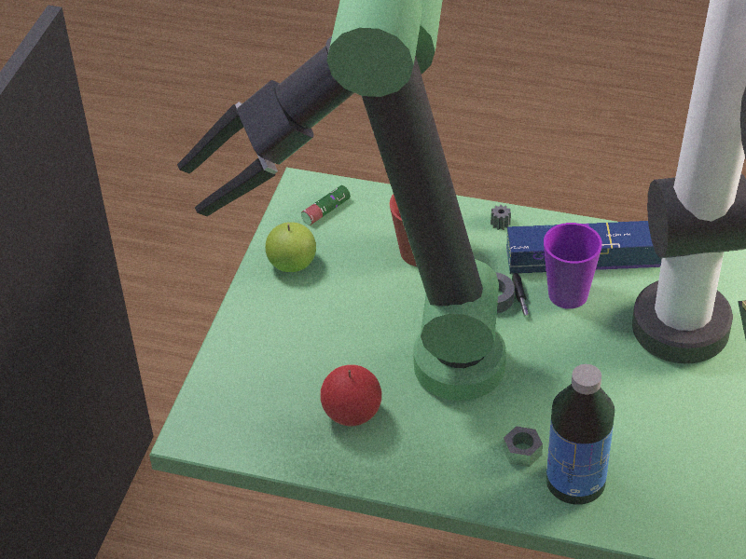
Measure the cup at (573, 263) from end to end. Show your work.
Real size ≈ 10.4 cm
Opposite edges: (573, 223), (573, 307)
Apparent size = 307 − 223 = 84 px
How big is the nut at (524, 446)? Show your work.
Real size ≈ 4.3 cm
Opposite edges: (503, 443), (542, 449)
Apparent size = √((542 − 503)² + (449 − 443)²) = 39 px
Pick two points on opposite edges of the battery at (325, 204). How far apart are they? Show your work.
Real size ≈ 7.3 cm
Opposite edges: (303, 220), (347, 190)
Apparent size = √((347 − 303)² + (220 − 190)²) = 53 px
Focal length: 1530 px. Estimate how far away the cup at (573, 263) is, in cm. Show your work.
Depth = focal length × real size ÷ apparent size = 1530 × 10.4 ÷ 84 = 189.4 cm
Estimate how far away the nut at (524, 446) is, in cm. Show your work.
Depth = focal length × real size ÷ apparent size = 1530 × 4.3 ÷ 39 = 168.7 cm
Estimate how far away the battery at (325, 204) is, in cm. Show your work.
Depth = focal length × real size ÷ apparent size = 1530 × 7.3 ÷ 53 = 210.7 cm
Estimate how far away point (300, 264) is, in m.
1.90
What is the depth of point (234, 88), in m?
3.30
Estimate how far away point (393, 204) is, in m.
1.90
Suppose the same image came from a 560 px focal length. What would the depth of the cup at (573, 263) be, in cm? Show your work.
Depth = focal length × real size ÷ apparent size = 560 × 10.4 ÷ 84 = 69.3 cm
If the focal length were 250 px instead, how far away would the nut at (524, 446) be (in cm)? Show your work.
Depth = focal length × real size ÷ apparent size = 250 × 4.3 ÷ 39 = 27.6 cm
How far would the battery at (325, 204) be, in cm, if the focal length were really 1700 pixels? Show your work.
Depth = focal length × real size ÷ apparent size = 1700 × 7.3 ÷ 53 = 234.2 cm
